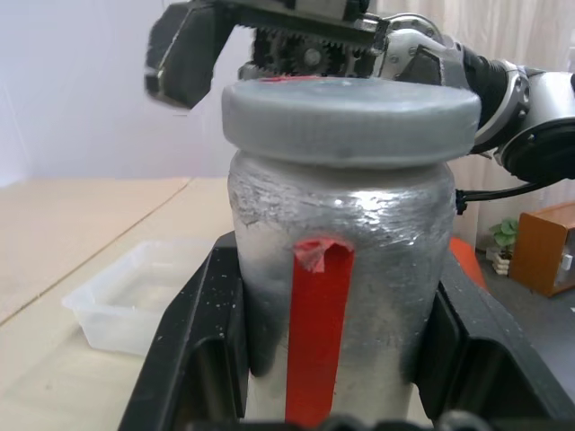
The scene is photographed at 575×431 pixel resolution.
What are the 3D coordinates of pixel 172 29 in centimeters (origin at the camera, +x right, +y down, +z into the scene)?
(-3.1, -5.0, 9.3)

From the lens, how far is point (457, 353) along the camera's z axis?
0.061 m

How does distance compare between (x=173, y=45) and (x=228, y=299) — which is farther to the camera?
(x=173, y=45)

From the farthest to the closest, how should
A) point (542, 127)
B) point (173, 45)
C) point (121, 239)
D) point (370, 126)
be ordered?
point (121, 239) > point (542, 127) > point (173, 45) > point (370, 126)

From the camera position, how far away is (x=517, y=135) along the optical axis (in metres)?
0.252

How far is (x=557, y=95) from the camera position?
24.0cm

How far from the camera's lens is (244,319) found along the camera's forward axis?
0.073 metres

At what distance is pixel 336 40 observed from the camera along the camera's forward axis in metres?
0.122

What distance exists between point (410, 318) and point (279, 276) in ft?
0.083

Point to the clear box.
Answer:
[136, 296]

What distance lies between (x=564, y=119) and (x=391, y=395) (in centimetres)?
24.9

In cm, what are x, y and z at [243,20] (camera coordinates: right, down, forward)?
(-1.5, -6.7, 12.0)

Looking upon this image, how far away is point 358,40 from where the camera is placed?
122 millimetres

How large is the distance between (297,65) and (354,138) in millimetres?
90

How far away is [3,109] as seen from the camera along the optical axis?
2.245 ft

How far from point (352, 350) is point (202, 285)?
31 mm

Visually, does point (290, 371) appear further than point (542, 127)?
No

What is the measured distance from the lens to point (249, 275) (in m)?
0.068
